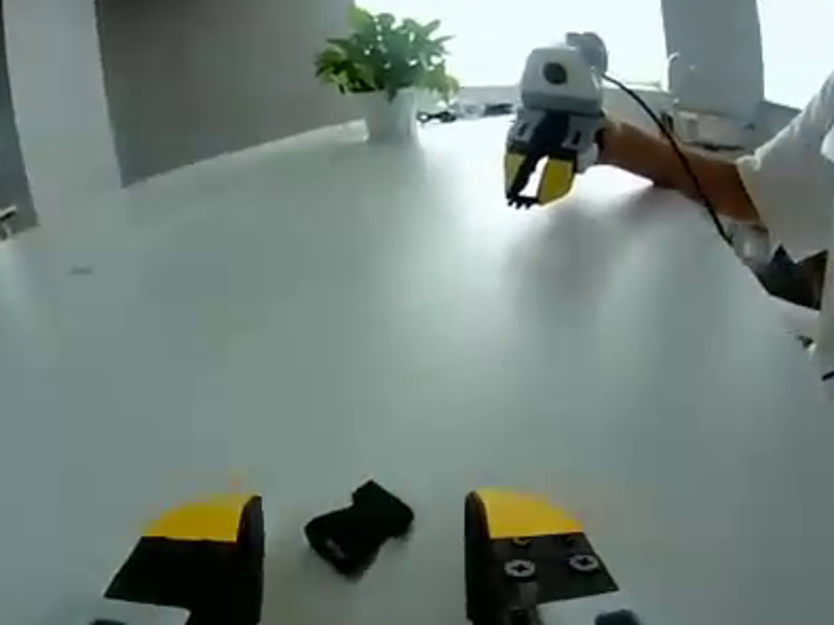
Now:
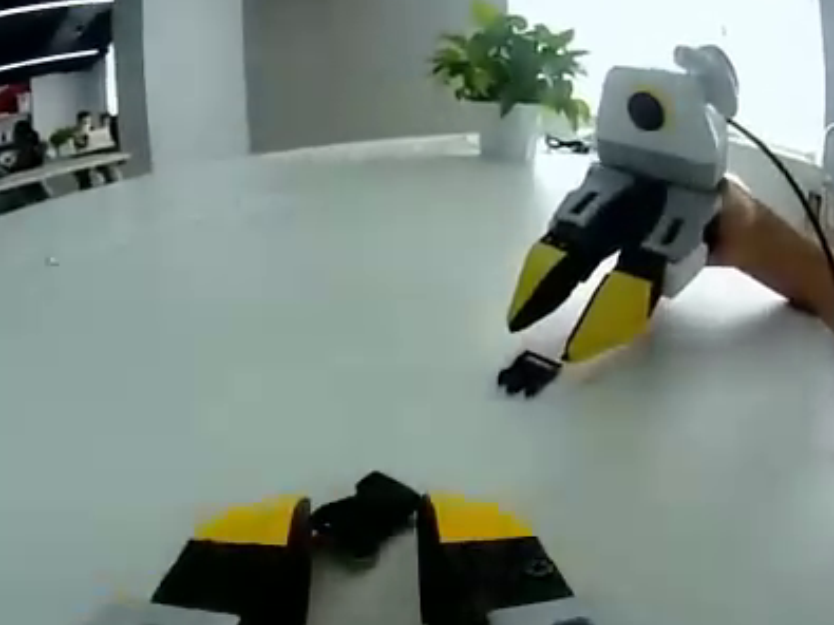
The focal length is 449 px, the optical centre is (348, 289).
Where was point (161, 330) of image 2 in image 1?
[272, 268]
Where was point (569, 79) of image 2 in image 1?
[439, 60]
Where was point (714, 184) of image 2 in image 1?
[597, 112]
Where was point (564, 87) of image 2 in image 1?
[438, 68]
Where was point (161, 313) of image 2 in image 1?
[257, 261]
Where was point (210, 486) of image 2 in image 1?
[415, 305]
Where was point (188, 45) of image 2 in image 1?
[53, 87]
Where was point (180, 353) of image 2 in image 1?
[308, 271]
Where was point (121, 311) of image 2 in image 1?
[217, 270]
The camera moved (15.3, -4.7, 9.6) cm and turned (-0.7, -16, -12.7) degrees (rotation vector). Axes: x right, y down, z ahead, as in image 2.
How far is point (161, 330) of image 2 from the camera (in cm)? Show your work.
Same point in image 1: (272, 268)
Lens distortion: too large to triangulate
Depth by eye ≈ 24.8 cm
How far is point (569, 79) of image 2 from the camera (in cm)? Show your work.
Same point in image 1: (439, 60)
Lens distortion: too large to triangulate
Depth by eye ≈ 82.1 cm
